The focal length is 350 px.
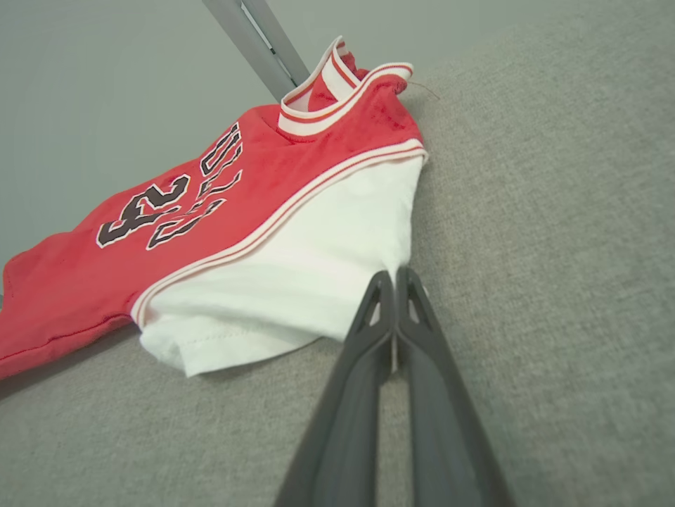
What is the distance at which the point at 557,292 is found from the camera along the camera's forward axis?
96mm

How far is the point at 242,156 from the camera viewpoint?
8.74 inches

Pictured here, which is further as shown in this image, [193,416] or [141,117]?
[141,117]

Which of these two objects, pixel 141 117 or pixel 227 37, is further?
pixel 141 117

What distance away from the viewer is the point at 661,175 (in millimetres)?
98

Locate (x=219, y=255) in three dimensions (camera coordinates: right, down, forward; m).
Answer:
(-0.055, 0.001, 0.169)

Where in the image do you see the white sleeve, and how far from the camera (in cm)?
(297, 281), 14.1 cm

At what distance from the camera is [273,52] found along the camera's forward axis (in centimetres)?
54.9

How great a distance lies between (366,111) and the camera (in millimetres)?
183

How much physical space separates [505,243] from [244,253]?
0.367 feet

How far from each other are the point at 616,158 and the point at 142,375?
23.0 centimetres

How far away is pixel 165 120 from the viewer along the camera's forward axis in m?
0.63

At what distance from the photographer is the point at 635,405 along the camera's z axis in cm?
7.1

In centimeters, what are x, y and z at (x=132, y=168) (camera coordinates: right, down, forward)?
(-39.0, -16.2, 70.4)

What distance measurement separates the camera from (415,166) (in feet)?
0.50

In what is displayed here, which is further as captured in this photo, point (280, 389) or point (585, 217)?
point (280, 389)

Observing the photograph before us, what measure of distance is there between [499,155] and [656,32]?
103 millimetres

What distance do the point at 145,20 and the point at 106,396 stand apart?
21.48 inches
